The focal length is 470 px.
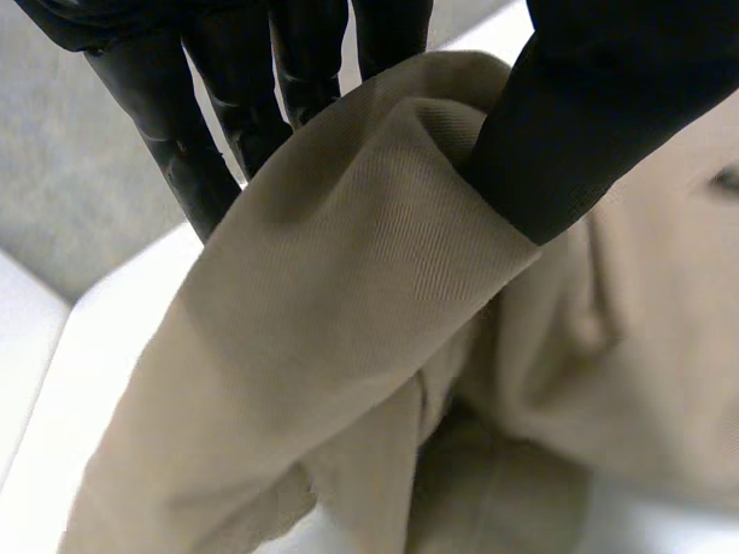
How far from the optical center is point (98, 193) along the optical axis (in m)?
0.60

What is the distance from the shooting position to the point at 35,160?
56.7 centimetres

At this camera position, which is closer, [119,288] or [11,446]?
[11,446]

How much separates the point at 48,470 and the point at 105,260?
0.33 m

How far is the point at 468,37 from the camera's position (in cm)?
65.1

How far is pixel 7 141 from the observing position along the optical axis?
0.55m

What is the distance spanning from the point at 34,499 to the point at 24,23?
0.48 metres

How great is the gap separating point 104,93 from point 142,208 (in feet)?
0.48

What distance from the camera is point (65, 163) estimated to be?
1.896 feet

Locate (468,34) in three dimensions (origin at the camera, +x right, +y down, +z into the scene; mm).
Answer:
(138, -340, 661)

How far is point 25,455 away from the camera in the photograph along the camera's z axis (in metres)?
0.41

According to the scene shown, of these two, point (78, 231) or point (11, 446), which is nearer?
point (11, 446)

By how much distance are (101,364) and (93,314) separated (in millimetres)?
123

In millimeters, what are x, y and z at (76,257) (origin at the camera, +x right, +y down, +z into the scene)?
(-389, -26, 630)

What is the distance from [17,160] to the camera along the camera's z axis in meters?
0.56

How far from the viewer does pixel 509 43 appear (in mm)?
580

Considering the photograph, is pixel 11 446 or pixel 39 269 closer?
pixel 11 446

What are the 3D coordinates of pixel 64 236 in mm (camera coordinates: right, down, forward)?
(-395, -52, 614)

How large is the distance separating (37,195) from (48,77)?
14.1cm

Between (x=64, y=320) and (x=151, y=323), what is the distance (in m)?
0.20

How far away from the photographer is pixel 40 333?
0.55 metres
